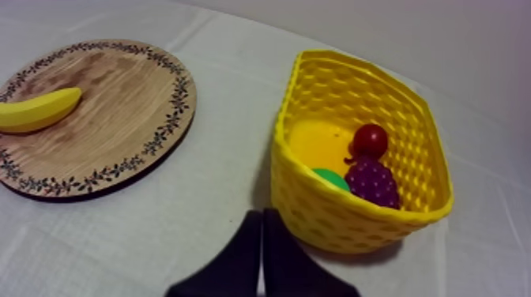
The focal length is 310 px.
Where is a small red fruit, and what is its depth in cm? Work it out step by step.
Pixel: (369, 140)
Edge pixels: (352, 141), (387, 141)
Size in pixels = 387 − 352 = 35 px
True size ≈ 4.4 cm
Depth = focal length × true size ÷ size in pixels = 310 × 4.4 ÷ 35 = 39.0 cm
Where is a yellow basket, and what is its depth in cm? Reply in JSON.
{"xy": [355, 217], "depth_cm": 22.0}
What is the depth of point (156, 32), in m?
0.49
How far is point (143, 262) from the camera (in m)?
0.24
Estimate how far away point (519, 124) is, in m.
0.59
